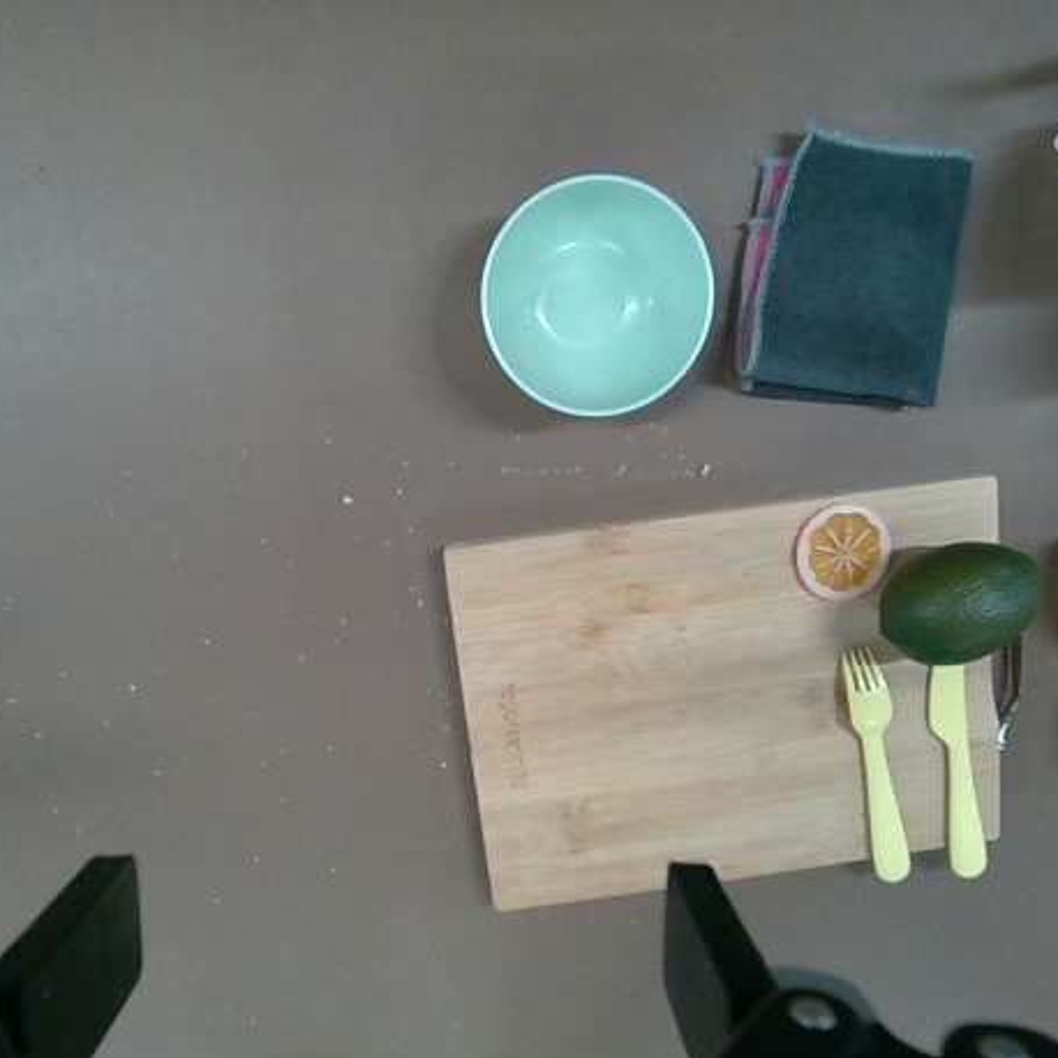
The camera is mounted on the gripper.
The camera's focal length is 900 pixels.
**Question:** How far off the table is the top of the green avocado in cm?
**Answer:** 7.7

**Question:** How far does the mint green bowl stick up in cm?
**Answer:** 4.7

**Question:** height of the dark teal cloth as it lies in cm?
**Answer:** 2.1

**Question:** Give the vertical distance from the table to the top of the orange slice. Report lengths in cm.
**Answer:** 1.7

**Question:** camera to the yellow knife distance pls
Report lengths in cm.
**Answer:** 55.9

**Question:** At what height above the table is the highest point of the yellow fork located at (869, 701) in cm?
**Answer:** 2.4

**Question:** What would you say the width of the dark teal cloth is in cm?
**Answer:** 10.5

